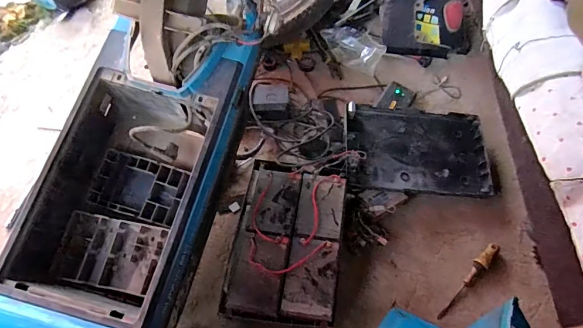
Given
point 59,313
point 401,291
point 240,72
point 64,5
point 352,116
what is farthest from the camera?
point 64,5

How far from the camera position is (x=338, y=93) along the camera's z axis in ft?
3.532

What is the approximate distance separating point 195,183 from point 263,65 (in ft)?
1.944

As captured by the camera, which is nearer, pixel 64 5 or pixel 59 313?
pixel 59 313

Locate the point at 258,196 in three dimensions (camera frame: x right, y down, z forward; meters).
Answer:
(-0.070, 0.070, 0.823)

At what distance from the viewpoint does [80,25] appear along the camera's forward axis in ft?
4.256

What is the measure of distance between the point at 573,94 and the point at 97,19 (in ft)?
4.488

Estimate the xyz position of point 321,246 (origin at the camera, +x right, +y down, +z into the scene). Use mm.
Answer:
(60, 164, 759)

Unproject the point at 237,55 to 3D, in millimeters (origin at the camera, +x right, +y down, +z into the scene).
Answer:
(-101, -204, 722)

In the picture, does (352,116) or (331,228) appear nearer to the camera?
(331,228)

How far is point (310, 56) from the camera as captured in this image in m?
1.156

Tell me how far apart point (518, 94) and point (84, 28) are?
130.1 centimetres

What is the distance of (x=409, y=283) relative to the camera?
2.688 feet

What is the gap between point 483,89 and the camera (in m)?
1.073

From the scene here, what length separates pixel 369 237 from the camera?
84.6cm

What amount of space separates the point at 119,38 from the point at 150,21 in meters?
0.138

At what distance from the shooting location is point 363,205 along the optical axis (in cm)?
87.1

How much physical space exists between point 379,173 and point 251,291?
408mm

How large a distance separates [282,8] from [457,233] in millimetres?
739

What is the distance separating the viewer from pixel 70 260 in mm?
723

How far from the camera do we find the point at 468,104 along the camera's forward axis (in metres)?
1.067

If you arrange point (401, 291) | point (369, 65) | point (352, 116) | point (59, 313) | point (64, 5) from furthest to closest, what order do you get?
1. point (64, 5)
2. point (369, 65)
3. point (352, 116)
4. point (401, 291)
5. point (59, 313)

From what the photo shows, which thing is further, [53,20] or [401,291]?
[53,20]
